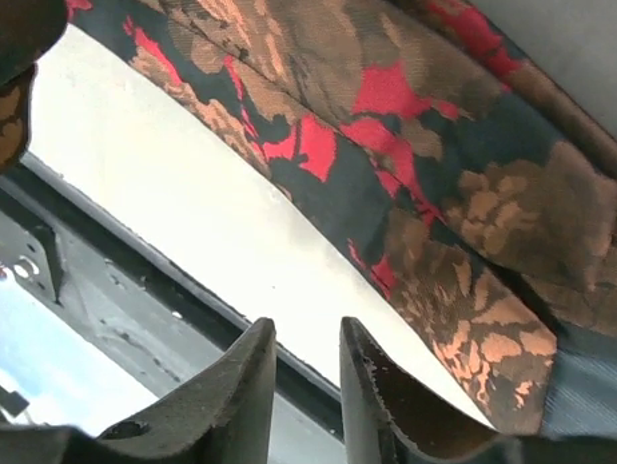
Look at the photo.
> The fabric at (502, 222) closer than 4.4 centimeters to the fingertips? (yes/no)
no
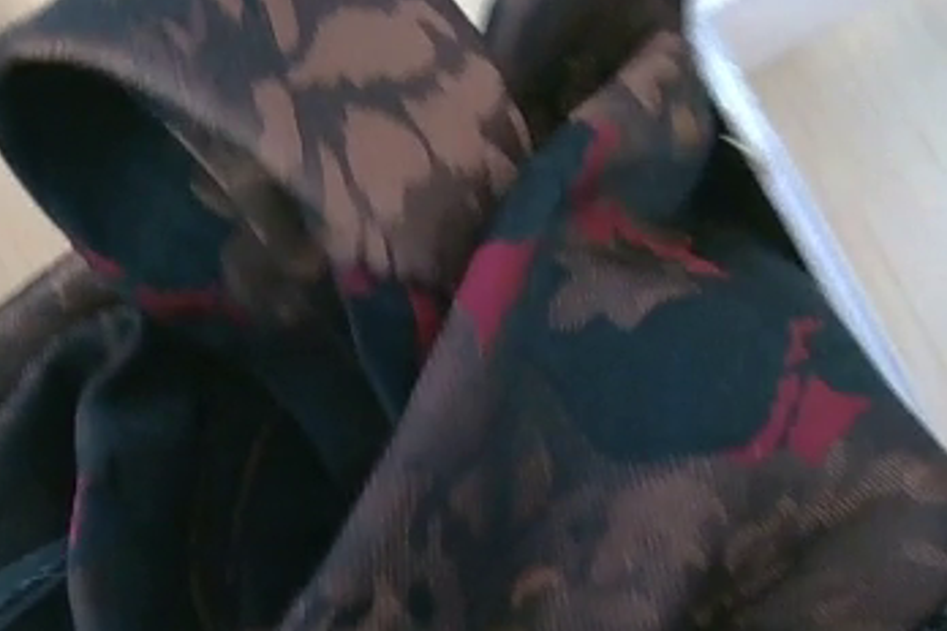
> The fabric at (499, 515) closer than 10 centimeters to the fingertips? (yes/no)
yes
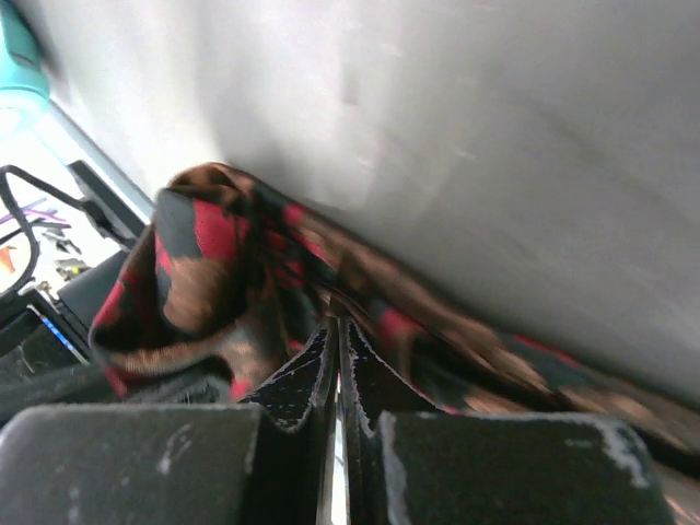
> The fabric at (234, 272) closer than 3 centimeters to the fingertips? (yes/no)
no
